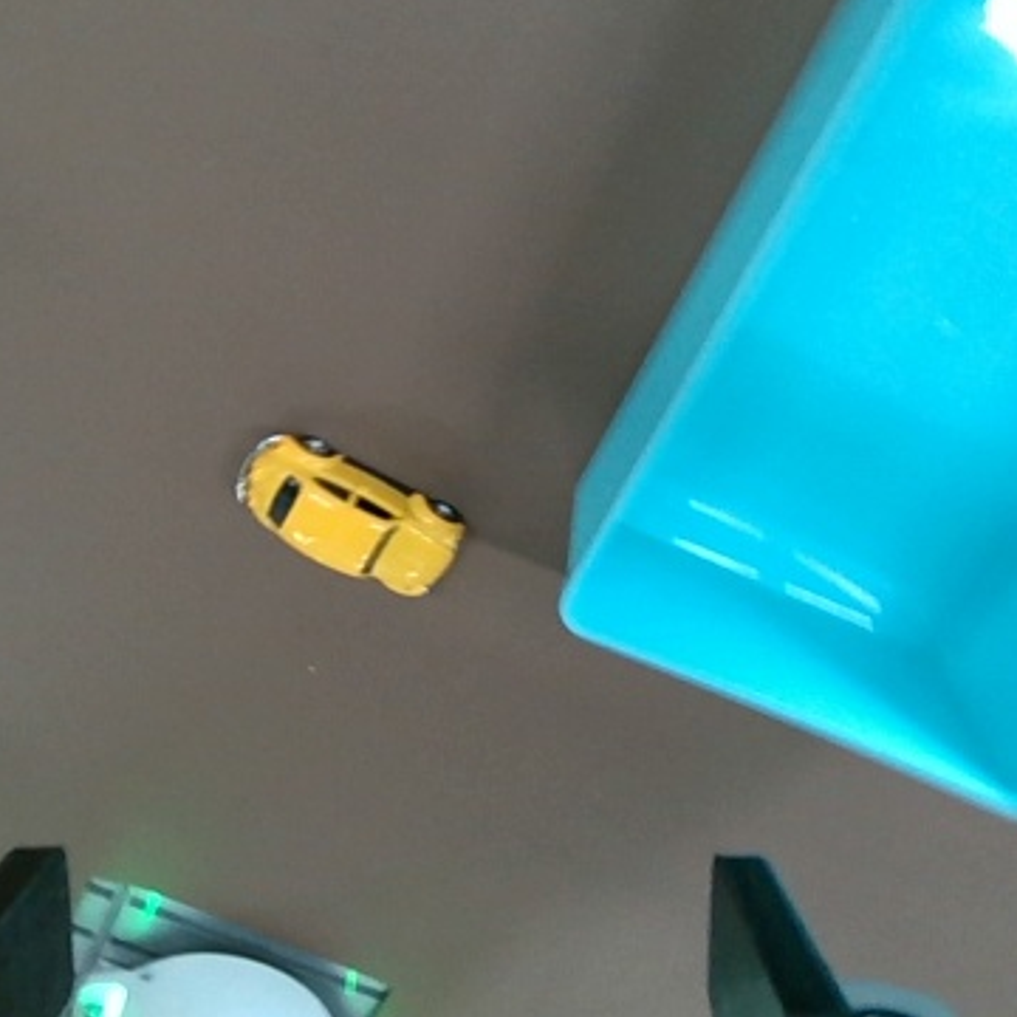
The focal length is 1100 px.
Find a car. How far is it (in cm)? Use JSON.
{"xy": [351, 512], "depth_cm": 50.5}
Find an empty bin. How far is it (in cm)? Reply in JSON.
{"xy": [976, 337], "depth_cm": 49.5}
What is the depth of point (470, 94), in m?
0.458
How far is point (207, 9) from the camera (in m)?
0.448
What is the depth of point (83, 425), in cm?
52.8
